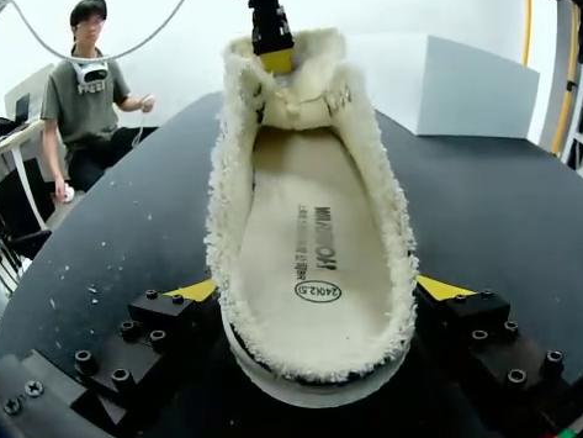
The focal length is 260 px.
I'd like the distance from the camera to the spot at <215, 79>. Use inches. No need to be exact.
48
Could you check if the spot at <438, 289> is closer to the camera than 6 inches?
yes
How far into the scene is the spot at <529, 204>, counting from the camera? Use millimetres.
174
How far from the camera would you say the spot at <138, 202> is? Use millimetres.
200
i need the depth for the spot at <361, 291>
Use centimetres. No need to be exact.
9
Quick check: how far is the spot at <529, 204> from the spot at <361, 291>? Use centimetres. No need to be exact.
22
